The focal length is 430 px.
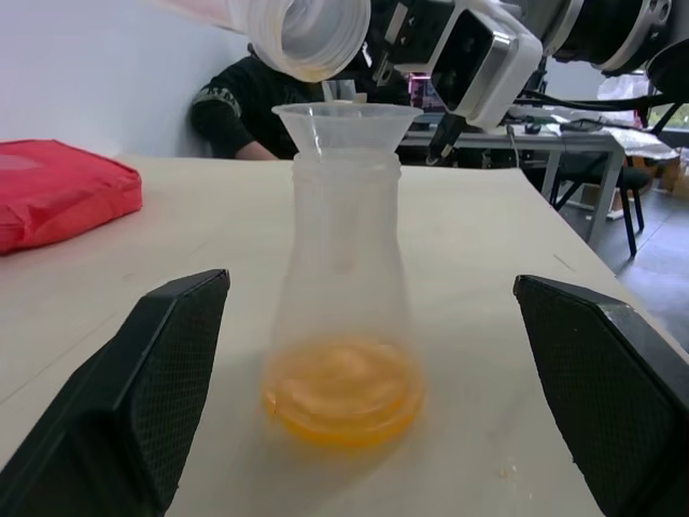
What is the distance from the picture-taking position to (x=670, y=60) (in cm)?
26.0

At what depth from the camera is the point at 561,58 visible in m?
0.276

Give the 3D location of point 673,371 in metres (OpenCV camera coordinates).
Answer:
(0.048, 0.016, 0.060)

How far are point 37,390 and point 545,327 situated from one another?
0.260 m

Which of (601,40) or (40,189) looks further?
(40,189)

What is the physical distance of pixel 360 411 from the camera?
212 millimetres

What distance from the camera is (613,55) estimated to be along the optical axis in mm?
265

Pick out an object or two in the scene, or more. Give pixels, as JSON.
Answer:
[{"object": "orange liquid", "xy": [341, 393]}, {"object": "flask-shaped bottle", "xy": [345, 290]}, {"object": "funnel", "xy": [347, 121]}]

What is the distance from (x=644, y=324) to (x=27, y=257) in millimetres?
486

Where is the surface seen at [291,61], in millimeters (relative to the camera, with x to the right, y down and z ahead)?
(-22, -82, 175)

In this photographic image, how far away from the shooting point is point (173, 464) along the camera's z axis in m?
0.069

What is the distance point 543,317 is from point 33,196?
0.493m

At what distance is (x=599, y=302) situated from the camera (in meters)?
0.075

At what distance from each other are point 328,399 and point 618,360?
173mm

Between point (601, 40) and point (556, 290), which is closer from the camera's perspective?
point (556, 290)

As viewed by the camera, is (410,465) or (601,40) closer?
(410,465)

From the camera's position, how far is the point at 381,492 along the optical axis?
0.174m

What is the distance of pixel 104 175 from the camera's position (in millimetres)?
487
